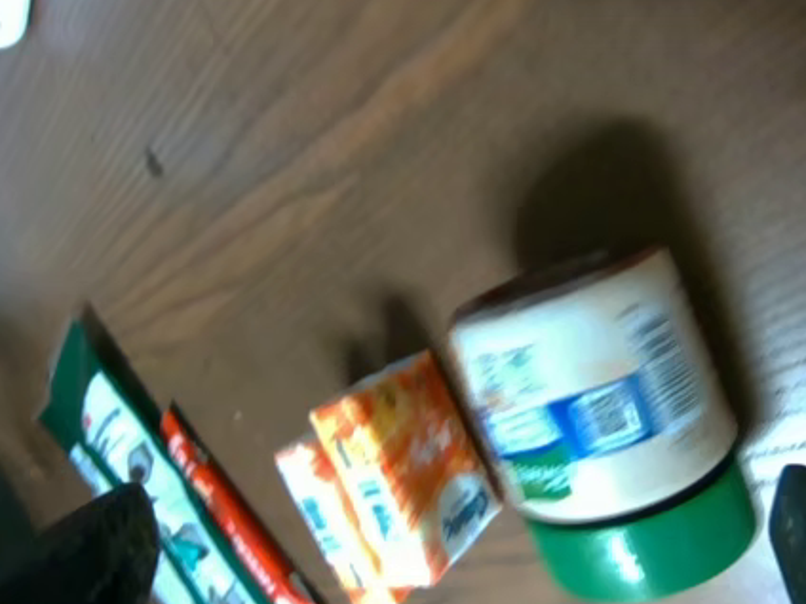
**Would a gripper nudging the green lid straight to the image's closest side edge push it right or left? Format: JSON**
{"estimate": "right"}

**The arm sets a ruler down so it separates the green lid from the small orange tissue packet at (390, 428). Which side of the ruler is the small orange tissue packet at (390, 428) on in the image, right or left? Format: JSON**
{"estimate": "left"}

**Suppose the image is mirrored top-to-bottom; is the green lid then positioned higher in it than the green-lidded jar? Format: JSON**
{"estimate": "yes"}

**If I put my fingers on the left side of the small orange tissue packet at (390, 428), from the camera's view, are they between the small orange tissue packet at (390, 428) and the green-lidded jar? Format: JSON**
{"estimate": "no"}

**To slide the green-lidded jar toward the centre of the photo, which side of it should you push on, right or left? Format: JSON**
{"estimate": "right"}

